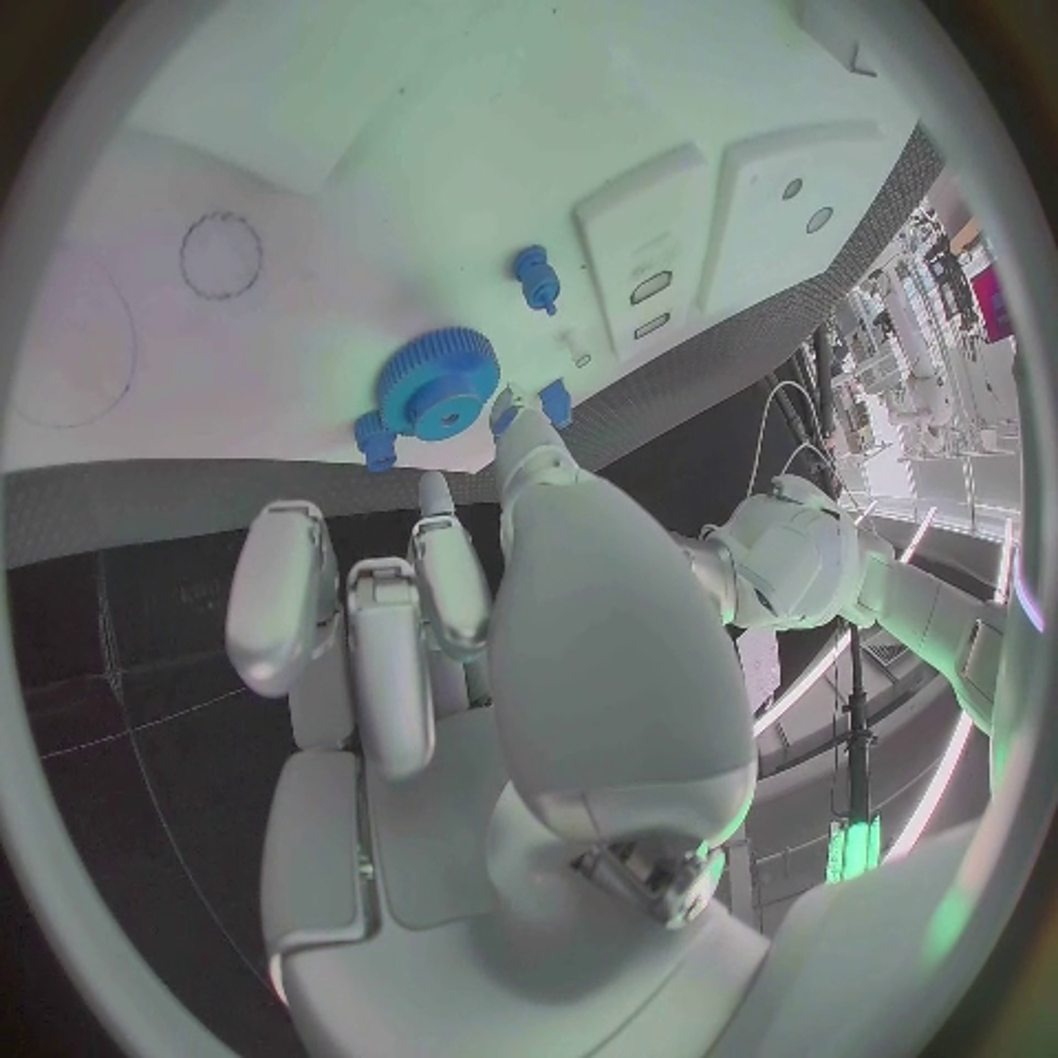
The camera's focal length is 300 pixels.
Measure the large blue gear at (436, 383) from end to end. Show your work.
True size ≈ 4.4 cm
Edges: (421, 336), (453, 432)
Size in the image = √((453 - 421)² + (432 - 336)²) = 101 px
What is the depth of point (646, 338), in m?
0.171
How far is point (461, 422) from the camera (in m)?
0.148
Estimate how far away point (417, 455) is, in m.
0.214
